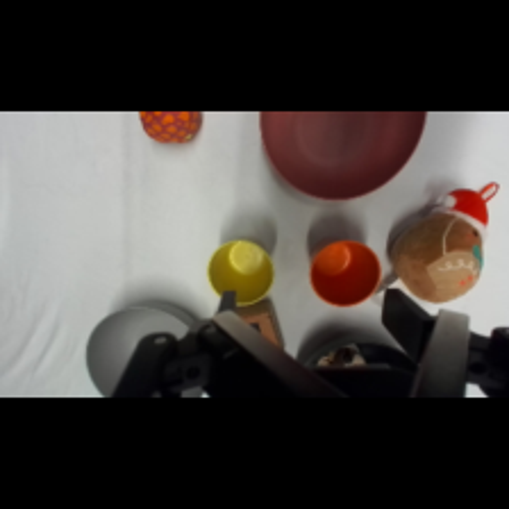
The breadth of the orange cup @ [344, 273] is about 8.6 centimetres.
Judging by eye, the orange cup @ [344, 273] is 38.1 centimetres from the camera.
In this image, the depth of the yellow cup @ [242, 266] is roughly 39.5 centimetres.
